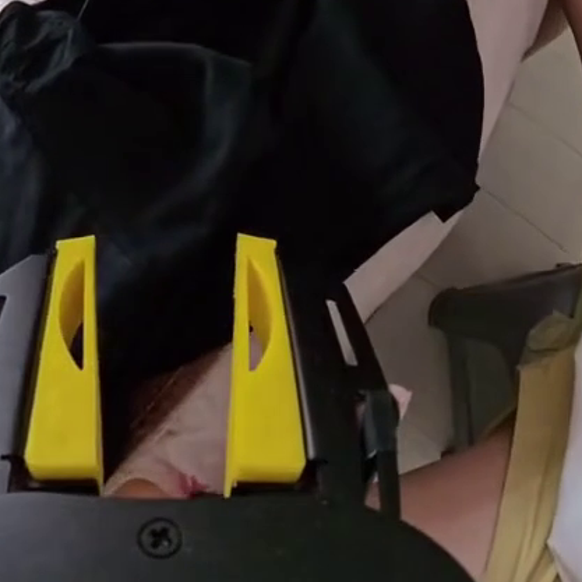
camera depth of point (406,306) - 0.85 m
point (193,189) depth from viewpoint - 0.21 m
point (168,472) range from camera - 0.26 m
straight-line distance point (475,384) to point (168,472) - 0.60 m
